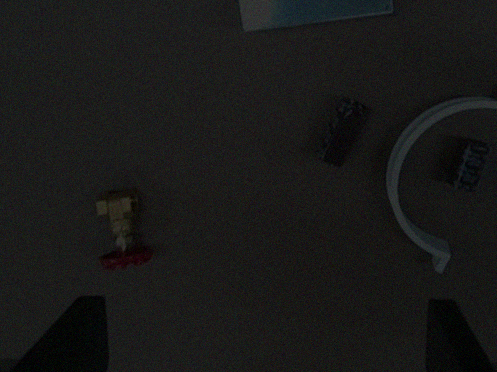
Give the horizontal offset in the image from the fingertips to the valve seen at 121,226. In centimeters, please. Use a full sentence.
Seen from the wrist camera, the valve seen at 121,226 is offset from the fingertips by 16.6 centimeters left.
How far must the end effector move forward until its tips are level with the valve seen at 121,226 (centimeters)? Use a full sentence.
The axial distance from the jaws to the valve seen at 121,226 is 36.2 centimeters.
